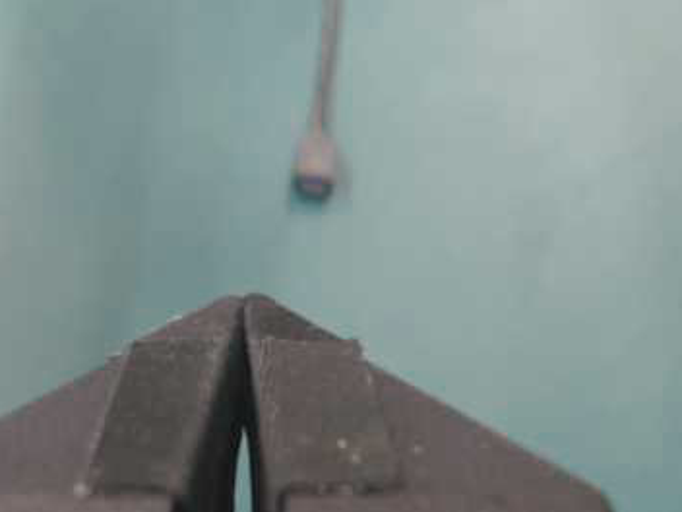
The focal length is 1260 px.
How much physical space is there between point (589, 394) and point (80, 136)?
22.8 centimetres

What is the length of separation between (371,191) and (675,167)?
134 millimetres

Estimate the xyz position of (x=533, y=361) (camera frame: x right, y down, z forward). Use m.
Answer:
(0.071, 0.039, 0.473)

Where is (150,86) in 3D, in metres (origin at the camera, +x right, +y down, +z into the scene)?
(-0.082, -0.073, 0.543)

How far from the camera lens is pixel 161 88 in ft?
1.78

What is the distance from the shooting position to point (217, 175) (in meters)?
0.51

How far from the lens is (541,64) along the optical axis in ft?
1.91

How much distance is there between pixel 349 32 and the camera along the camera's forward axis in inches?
22.91

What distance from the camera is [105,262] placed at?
1.559 feet

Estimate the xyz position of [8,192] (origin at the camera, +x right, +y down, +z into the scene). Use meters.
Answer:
(-0.131, -0.025, 0.492)

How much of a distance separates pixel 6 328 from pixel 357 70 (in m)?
0.20

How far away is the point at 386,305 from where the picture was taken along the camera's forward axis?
1.578 feet

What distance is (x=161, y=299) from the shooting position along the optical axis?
1.536 ft

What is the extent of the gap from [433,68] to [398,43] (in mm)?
22

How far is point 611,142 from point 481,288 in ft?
0.35

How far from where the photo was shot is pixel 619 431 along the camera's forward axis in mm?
457

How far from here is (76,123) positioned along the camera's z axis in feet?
1.71
